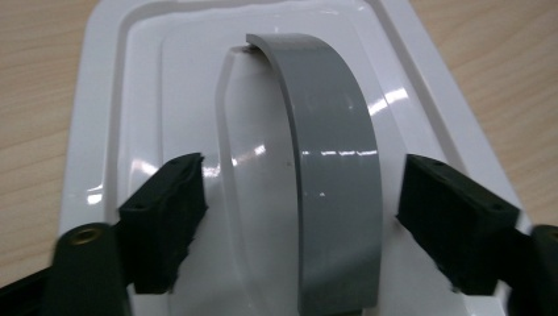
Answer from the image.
What is the distance between the camera and the white lid @ 163,79? No need to be exact.

Looks like 14 cm.

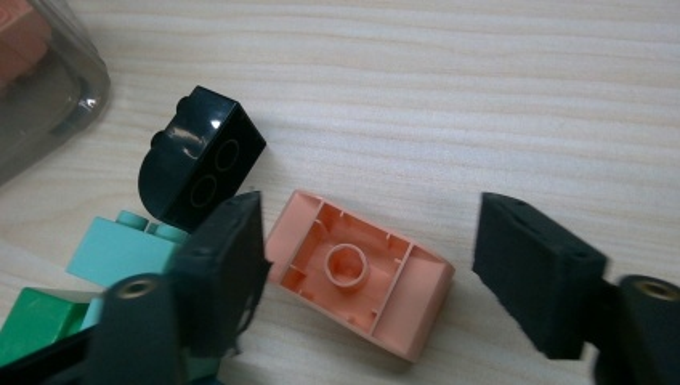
What is the distance between the camera and the peach brick @ 361,278? No need to be exact.

Looks like 11 cm.

